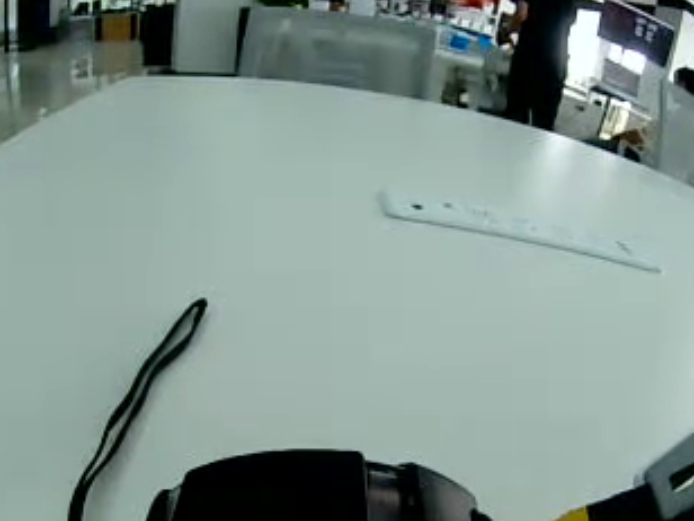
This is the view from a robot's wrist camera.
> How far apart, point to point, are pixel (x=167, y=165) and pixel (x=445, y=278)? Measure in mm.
Around 273mm, point to point.
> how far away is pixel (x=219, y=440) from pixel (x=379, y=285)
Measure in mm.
Approximately 147mm.
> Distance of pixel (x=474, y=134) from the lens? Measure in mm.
Roughly 729mm.
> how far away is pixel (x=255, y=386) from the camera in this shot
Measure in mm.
Close to 204mm.
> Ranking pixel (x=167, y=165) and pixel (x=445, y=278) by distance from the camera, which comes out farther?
Probably pixel (x=167, y=165).
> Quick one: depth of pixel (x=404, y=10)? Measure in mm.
The camera is 5735mm from pixel (x=404, y=10).
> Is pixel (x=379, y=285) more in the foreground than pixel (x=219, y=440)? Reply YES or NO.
NO
